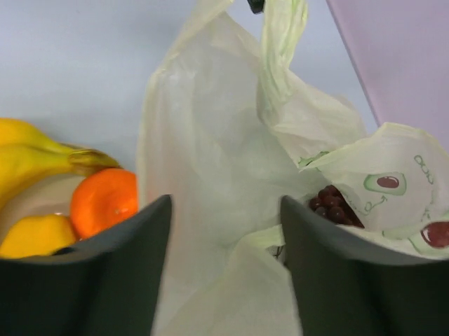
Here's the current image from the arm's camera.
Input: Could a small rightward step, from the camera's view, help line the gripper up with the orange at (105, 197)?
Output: no
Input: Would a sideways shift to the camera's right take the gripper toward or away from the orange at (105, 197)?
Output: away from
